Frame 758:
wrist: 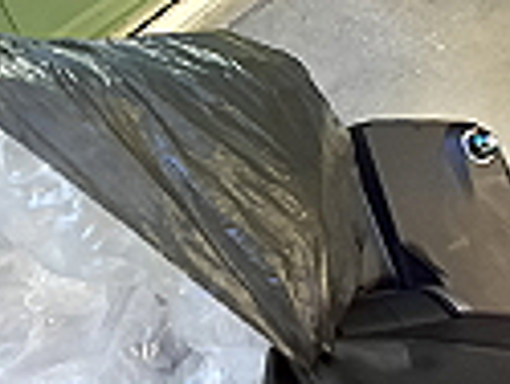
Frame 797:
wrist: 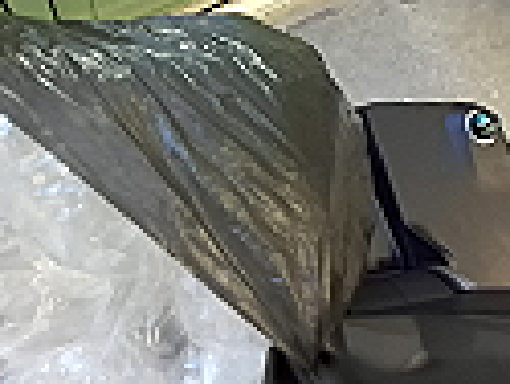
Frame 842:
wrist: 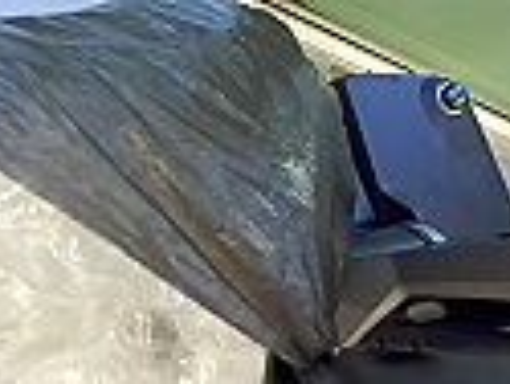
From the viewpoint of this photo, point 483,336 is 19.3 cm away.
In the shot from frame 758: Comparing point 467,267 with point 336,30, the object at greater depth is point 336,30.
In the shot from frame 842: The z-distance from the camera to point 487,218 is 58.3 cm.
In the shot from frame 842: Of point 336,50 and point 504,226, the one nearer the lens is point 504,226.
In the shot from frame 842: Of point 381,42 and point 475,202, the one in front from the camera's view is point 475,202.
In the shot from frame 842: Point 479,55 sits 98.1 cm from the camera.
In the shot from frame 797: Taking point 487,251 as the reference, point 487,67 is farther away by 46.1 cm.
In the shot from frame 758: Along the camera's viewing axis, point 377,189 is 54.2 cm out.
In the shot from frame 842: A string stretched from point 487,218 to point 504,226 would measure 3.0 cm.
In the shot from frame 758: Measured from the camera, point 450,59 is 95.0 cm away.
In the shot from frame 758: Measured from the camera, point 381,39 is 95.2 cm away.
